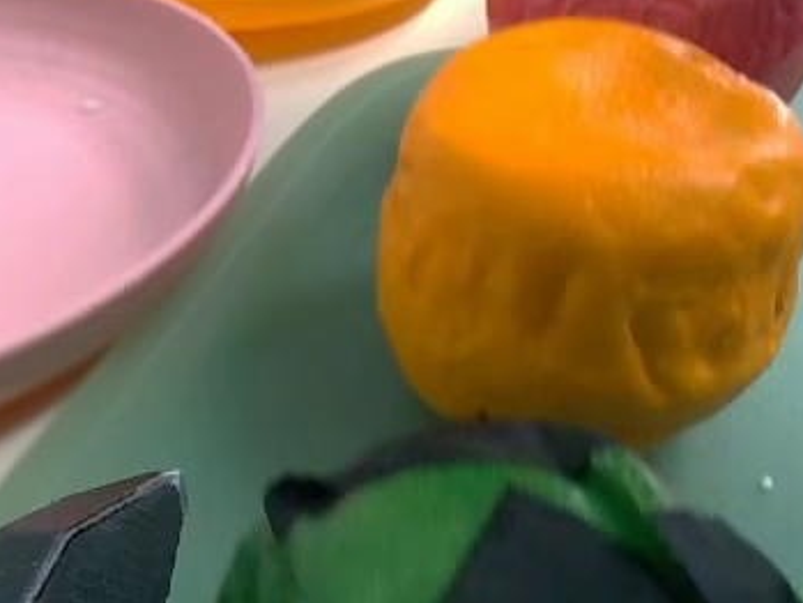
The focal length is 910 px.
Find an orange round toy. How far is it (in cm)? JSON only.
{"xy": [599, 196], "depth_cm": 11.8}
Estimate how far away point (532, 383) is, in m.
0.130
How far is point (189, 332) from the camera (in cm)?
17.6
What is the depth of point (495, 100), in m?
0.131
